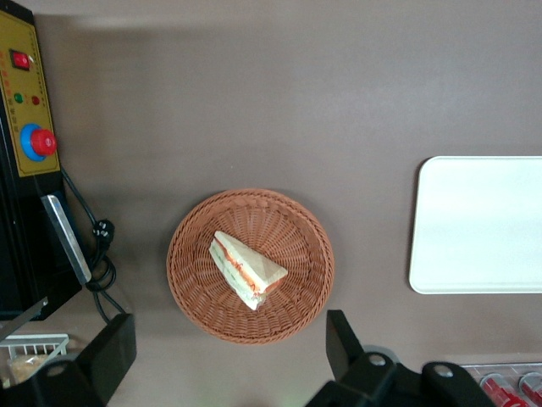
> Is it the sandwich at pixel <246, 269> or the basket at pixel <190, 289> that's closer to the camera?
The sandwich.
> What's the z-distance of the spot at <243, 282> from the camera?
0.525 meters.
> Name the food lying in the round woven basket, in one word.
Sandwich
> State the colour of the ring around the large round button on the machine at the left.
Blue
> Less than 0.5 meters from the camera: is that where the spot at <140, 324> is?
Nope.
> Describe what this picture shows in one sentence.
A triangular sandwich sits in a round brown wicker basket on a grey surface, with a white tray to the right, a black and yellow machine to the left, and black gripper parts at the bottom.
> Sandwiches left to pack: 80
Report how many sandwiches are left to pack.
There are 80 sandwiches left to pack.
